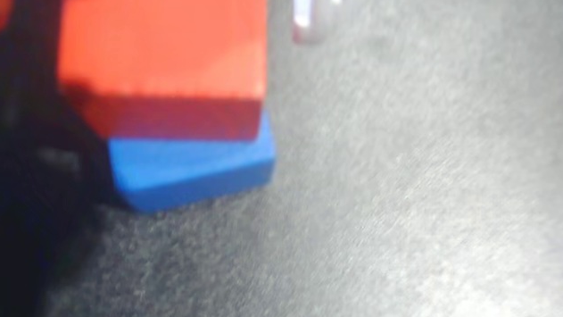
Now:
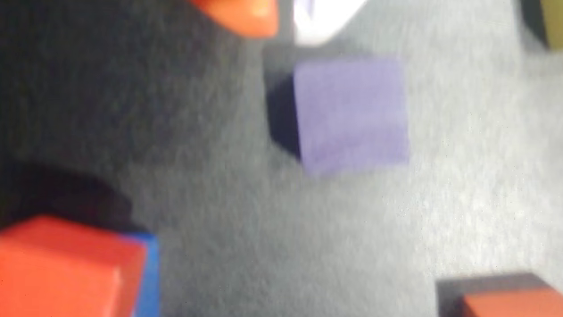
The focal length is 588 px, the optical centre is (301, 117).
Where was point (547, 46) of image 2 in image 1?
out of view
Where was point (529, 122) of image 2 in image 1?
out of view
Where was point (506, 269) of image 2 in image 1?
out of view
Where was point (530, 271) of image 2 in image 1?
out of view
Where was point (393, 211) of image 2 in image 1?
[486, 3]
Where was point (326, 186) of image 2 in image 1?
out of view
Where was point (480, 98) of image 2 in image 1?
out of view
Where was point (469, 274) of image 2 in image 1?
out of view
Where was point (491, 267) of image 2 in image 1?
out of view
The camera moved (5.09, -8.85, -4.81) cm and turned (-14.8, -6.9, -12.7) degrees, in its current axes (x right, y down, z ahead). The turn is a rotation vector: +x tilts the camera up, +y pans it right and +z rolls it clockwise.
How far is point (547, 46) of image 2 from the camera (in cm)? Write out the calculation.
Same point in image 1: out of view, so can't triangulate
Estimated depth ≈ 19.0 cm
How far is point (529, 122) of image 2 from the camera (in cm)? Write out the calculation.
Same point in image 1: out of view, so can't triangulate
Estimated depth ≈ 19.1 cm
